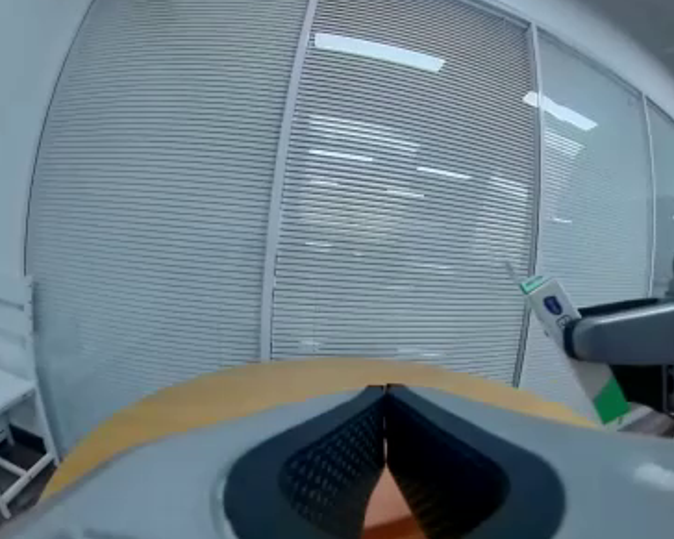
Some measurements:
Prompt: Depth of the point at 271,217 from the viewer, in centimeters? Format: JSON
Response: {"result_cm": 95.0}

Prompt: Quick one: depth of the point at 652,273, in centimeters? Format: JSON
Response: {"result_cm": 110.8}

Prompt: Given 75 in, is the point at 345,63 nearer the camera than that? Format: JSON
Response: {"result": true}

